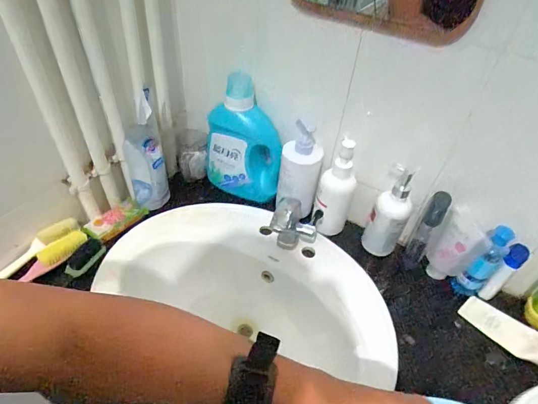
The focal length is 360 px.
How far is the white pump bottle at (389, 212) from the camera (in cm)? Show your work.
Edges: (409, 171), (371, 254)
Actual size ~ 17.3 cm
Apparent size = sqrt((409 - 371)**2 + (254 - 171)**2) = 91 px
Depth = focal length * actual size / apparent size = 360 * 17.3 / 91 = 68.4 cm
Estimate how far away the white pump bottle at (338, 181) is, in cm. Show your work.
Edges: (350, 138), (323, 235)
Actual size ~ 19.3 cm
Apparent size = sqrt((350 - 323)**2 + (235 - 138)**2) = 101 px
Depth = focal length * actual size / apparent size = 360 * 19.3 / 101 = 68.8 cm
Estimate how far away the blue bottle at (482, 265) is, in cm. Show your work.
Edges: (510, 227), (457, 295)
Actual size ~ 15.0 cm
Apparent size = sqrt((510 - 457)**2 + (295 - 227)**2) = 86 px
Depth = focal length * actual size / apparent size = 360 * 15.0 / 86 = 62.8 cm
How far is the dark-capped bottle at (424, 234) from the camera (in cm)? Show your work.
Edges: (445, 191), (407, 268)
Actual size ~ 16.0 cm
Apparent size = sqrt((445 - 407)**2 + (268 - 191)**2) = 86 px
Depth = focal length * actual size / apparent size = 360 * 16.0 / 86 = 67.0 cm
